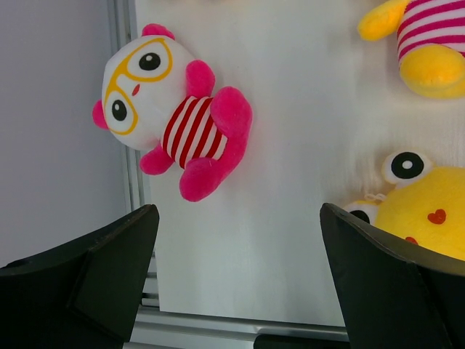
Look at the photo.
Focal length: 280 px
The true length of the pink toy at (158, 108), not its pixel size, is seventeen centimetres.
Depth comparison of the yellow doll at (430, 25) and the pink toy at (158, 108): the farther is the pink toy.
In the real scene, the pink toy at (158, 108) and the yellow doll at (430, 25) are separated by twenty-four centimetres, point to point.
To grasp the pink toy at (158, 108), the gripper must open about twelve centimetres.
